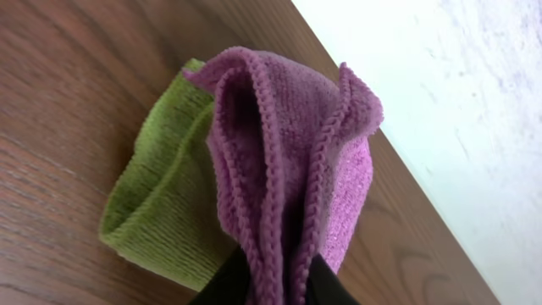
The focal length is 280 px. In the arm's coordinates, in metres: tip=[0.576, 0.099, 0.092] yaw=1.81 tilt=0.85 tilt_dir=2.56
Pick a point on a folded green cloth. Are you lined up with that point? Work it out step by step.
Folded green cloth: at (157, 203)
Where the gripper would land if lowered vertically: (209, 229)
Offset right in the picture ≈ -0.023 m
Offset up in the picture ≈ 0.013 m
Picture right, in the arm's axes = (cos(yaw), sin(yaw)) = (cos(1.81), sin(1.81)) = (-0.237, 0.972)
Picture up, in the arm's axes = (-sin(yaw), cos(yaw)) = (-0.972, -0.237)
Move = offset right * picture right + offset up * picture up = -0.023 * (-0.237, 0.972) + 0.013 * (-0.972, -0.237) = (-0.007, -0.025) m
New position = tip + move = (0.576, 0.099) + (-0.007, -0.025) = (0.569, 0.074) m
Distance to move = sqrt((-0.007)^2 + (-0.025)^2) = 0.026 m
Lined up (within 0.02 m)? 0.026 >= 0.02, so no
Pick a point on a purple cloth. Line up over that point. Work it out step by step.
Purple cloth: at (288, 161)
Where the gripper would land if lowered vertically: (209, 229)
Offset right in the picture ≈ -0.006 m (as if seen from straight overhead; perspective puts the point's pixel right of the landing spot)
Offset up in the picture ≈ 0.030 m
Picture right, in the arm's axes = (cos(yaw), sin(yaw)) = (cos(1.81), sin(1.81)) = (-0.237, 0.972)
Picture up, in the arm's axes = (-sin(yaw), cos(yaw)) = (-0.972, -0.237)
Move = offset right * picture right + offset up * picture up = -0.006 * (-0.237, 0.972) + 0.030 * (-0.972, -0.237) = (-0.028, -0.013) m
New position = tip + move = (0.576, 0.099) + (-0.028, -0.013) = (0.548, 0.086) m
Distance to move = sqrt((-0.028)^2 + (-0.013)^2) = 0.031 m
Lined up before the move (within 0.02 m)? 0.031 >= 0.02, so no
